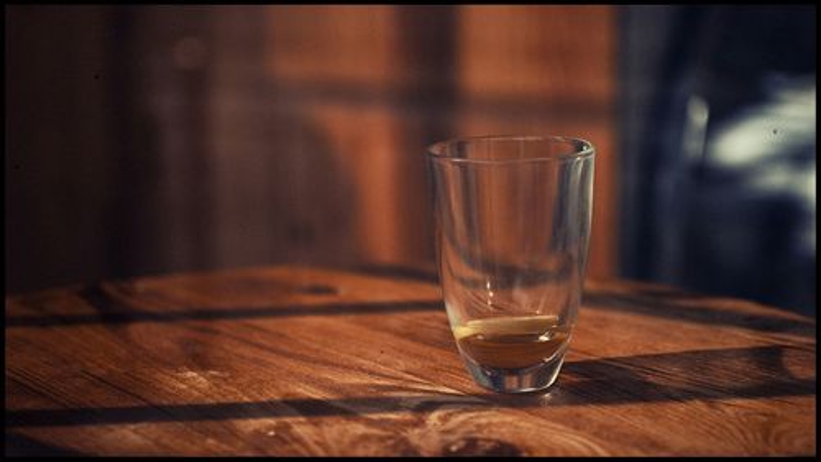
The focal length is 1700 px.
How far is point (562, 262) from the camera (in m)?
0.622
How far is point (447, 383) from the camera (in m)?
0.646
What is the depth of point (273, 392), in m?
0.641
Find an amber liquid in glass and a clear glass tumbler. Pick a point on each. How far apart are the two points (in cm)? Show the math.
Amber liquid in glass: at (511, 341), depth: about 61.8 cm
Clear glass tumbler: at (513, 252), depth: about 61.5 cm
Difference across the image: about 3.2 cm
Depth difference = 61.8 - 61.5 = 0.3 cm
Straight-line distance = sqrt(difference across the image^2 + depth difference^2) = sqrt(3.2^2 + 0.3^2) = 3.2 cm
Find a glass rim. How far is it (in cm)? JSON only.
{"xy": [552, 138], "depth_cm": 66.0}
